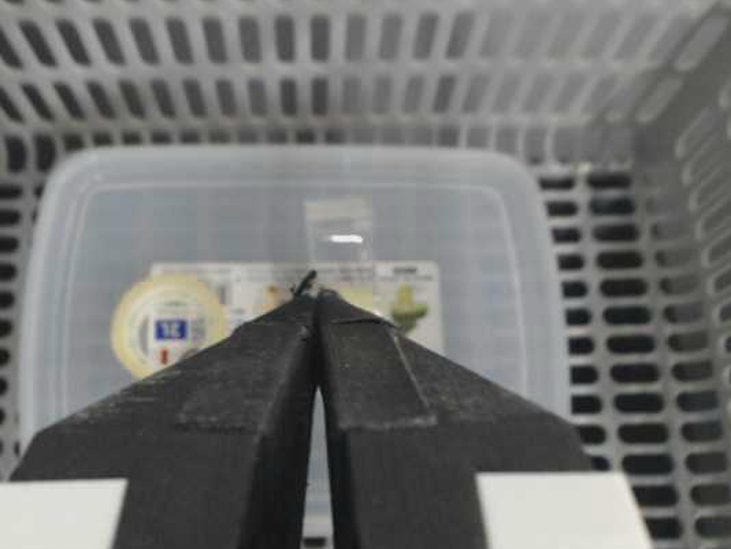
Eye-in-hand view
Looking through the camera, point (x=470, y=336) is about 0.341m away.
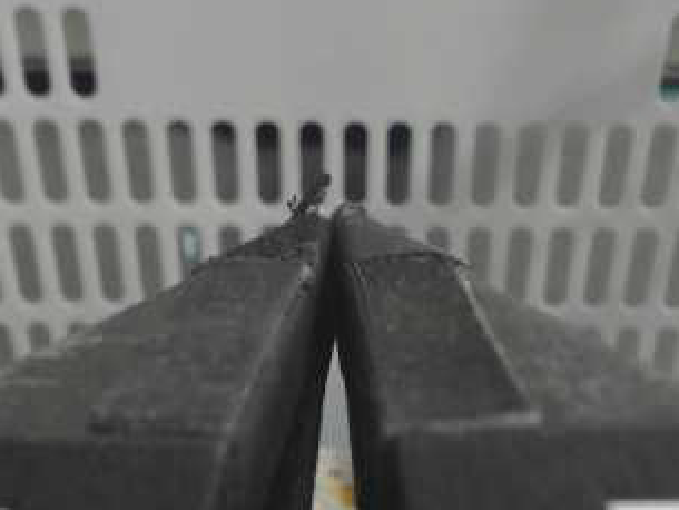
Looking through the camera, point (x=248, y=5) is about 0.452m away.
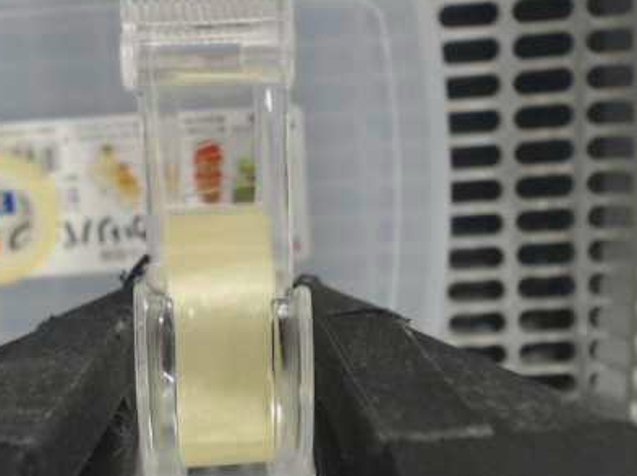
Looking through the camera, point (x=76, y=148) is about 0.341m away.
